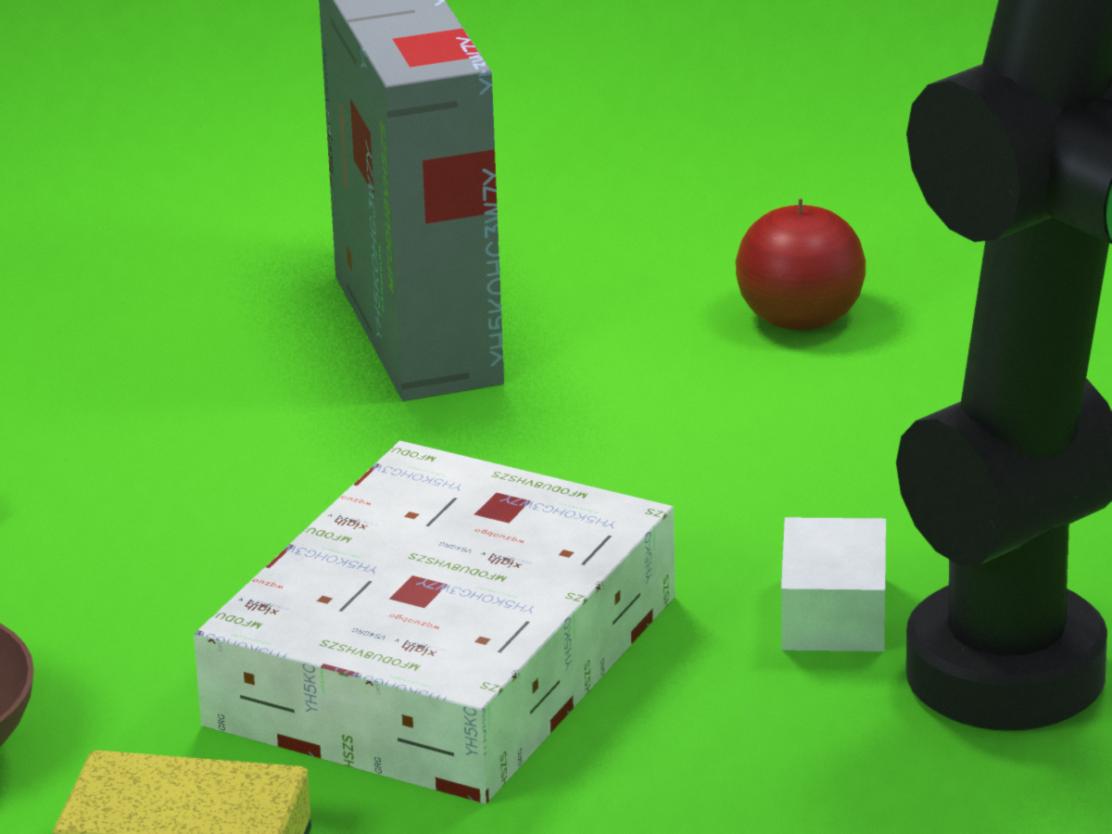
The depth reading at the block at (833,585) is 2.41 m.
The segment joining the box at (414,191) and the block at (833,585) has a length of 0.38 m.
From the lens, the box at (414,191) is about 2.61 m away.
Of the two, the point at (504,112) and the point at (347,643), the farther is the point at (504,112).
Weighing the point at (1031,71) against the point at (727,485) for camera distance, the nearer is the point at (1031,71).
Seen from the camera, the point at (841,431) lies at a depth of 2.63 m.
